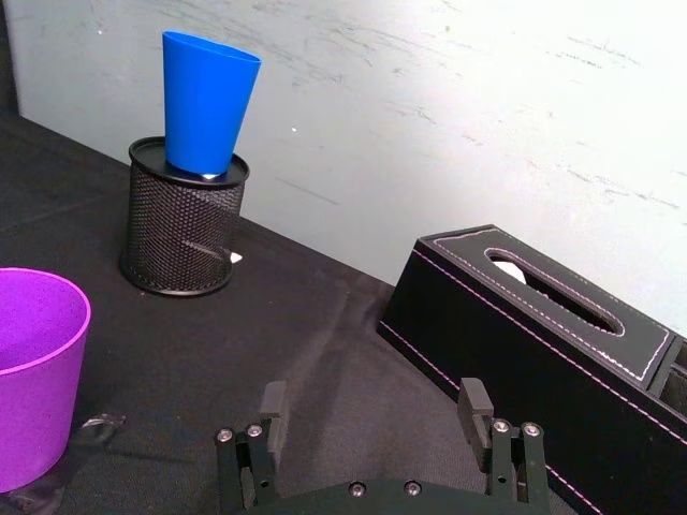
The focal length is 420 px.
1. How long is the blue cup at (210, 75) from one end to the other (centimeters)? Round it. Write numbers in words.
Nine centimetres
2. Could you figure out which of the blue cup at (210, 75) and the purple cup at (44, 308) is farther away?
The blue cup
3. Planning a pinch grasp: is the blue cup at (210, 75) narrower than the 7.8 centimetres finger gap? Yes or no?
Yes
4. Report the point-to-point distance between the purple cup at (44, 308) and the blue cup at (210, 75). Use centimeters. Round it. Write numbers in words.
Sixteen centimetres
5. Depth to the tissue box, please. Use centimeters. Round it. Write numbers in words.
Twenty-six centimetres
